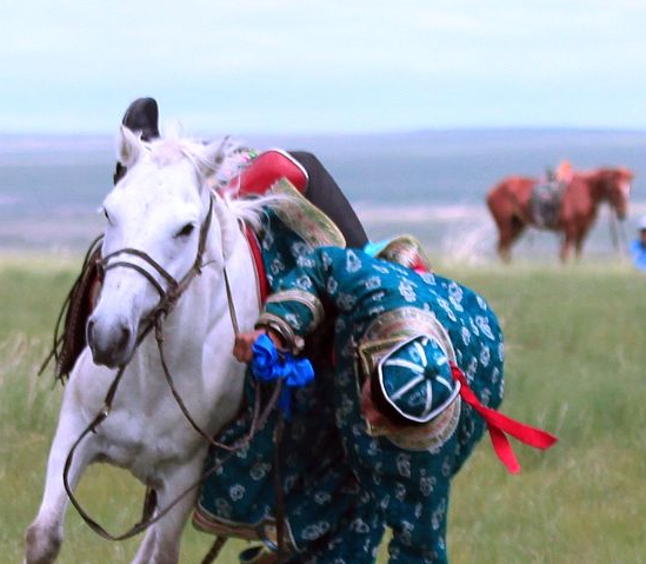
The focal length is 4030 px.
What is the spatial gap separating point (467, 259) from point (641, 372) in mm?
28857

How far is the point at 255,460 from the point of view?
37.8 ft

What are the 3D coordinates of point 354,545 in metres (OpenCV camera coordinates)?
(0.10, 0.79, 12.13)

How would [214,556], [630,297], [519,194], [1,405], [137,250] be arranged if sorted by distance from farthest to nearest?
[519,194] > [630,297] > [1,405] > [214,556] > [137,250]

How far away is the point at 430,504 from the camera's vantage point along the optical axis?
1144cm

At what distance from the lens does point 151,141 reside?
10953 mm

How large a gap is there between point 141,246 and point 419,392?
1029 mm

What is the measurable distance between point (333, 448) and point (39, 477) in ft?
18.9

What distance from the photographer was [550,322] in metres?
31.6

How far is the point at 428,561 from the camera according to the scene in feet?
38.0

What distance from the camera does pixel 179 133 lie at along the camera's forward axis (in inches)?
443

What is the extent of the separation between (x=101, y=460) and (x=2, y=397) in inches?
327

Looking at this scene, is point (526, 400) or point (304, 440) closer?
point (304, 440)

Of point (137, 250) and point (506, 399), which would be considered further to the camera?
point (506, 399)

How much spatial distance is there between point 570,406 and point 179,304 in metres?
10.2

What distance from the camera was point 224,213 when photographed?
447 inches

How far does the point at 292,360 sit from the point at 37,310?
23.6 m

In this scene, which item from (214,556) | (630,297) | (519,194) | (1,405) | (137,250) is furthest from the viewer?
(519,194)

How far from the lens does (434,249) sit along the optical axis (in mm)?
72054

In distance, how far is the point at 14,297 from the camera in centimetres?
3709

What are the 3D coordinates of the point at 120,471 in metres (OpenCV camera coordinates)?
(-0.93, 0.87, 18.46)

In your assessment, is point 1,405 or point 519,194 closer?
point 1,405

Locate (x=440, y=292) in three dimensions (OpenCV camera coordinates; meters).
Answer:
(0.34, 0.03, 11.72)
